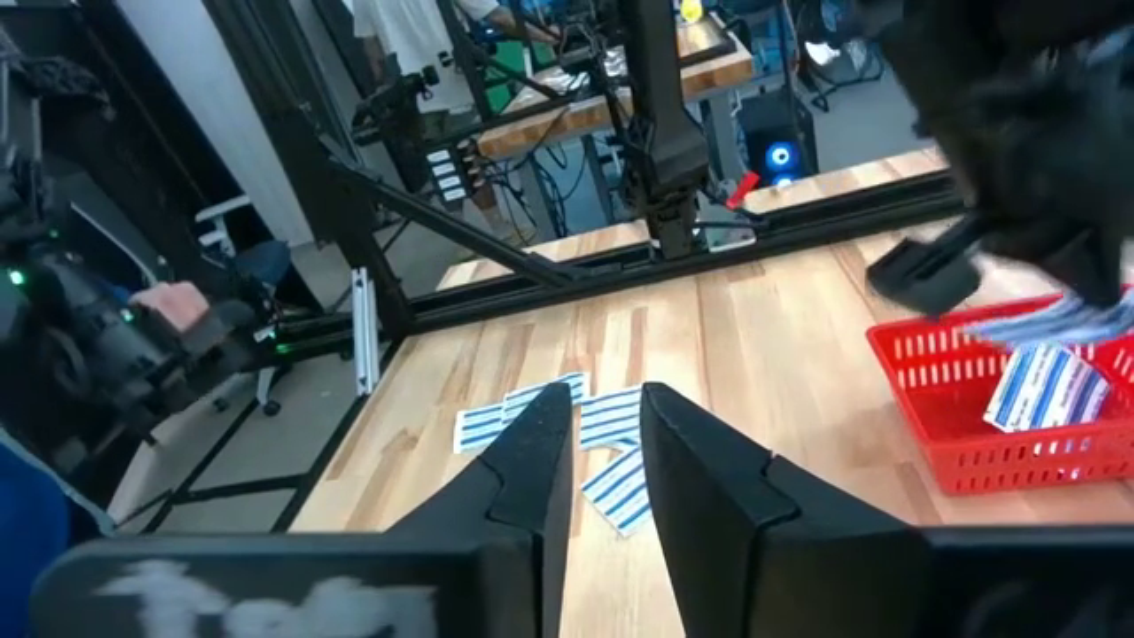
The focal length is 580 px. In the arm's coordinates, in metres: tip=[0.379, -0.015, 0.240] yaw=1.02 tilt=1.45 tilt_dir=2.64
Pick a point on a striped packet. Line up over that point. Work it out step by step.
Striped packet: at (1049, 396)
Spot straight below the gripper: below the picture
Offset right in the picture ~ 0.212 m
Offset up in the picture ~ 0.186 m
Picture right, in the arm's axes = (cos(yaw), sin(yaw)) = (cos(1.02), sin(1.02)) = (0.523, 0.852)
Picture up, in the arm's axes = (-sin(yaw), cos(yaw)) = (-0.852, 0.523)
Move = offset right * picture right + offset up * picture up = 0.212 * (0.523, 0.852) + 0.186 * (-0.852, 0.523) = (-0.048, 0.278) m
Goal = tip + move = (0.379, -0.015) + (-0.048, 0.278) = (0.331, 0.263) m
Distance to move = sqrt((-0.048)**2 + 0.278**2) = 0.282 m
Already lined up (within 0.02 m)? 0.282 >= 0.02, so no
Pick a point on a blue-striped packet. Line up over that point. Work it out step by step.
Blue-striped packet: at (608, 413)
Spot straight below the gripper: below the picture
Offset right in the picture ~ -0.056 m
Offset up in the picture ~ 0.313 m
Picture right, in the arm's axes = (cos(yaw), sin(yaw)) = (cos(1.02), sin(1.02)) = (0.523, 0.852)
Picture up, in the arm's axes = (-sin(yaw), cos(yaw)) = (-0.852, 0.523)
Move = offset right * picture right + offset up * picture up = -0.056 * (0.523, 0.852) + 0.313 * (-0.852, 0.523) = (-0.296, 0.116) m
Goal = tip + move = (0.379, -0.015) + (-0.296, 0.116) = (0.083, 0.101) m
Distance to move = sqrt((-0.296)**2 + 0.116**2) = 0.318 m
Already lined up (within 0.02 m)? 0.318 >= 0.02, so no
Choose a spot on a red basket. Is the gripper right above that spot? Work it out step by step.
Red basket: at (943, 369)
Spot straight below the gripper: below the picture
Offset right in the picture ~ 0.184 m
Offset up in the picture ~ 0.243 m
Picture right, in the arm's axes = (cos(yaw), sin(yaw)) = (cos(1.02), sin(1.02)) = (0.523, 0.852)
Picture up, in the arm's axes = (-sin(yaw), cos(yaw)) = (-0.852, 0.523)
Move = offset right * picture right + offset up * picture up = 0.184 * (0.523, 0.852) + 0.243 * (-0.852, 0.523) = (-0.111, 0.284) m
Goal = tip + move = (0.379, -0.015) + (-0.111, 0.284) = (0.268, 0.269) m
Distance to move = sqrt((-0.111)**2 + 0.284**2) = 0.305 m
Lined up (within 0.02 m)? 0.305 >= 0.02, so no
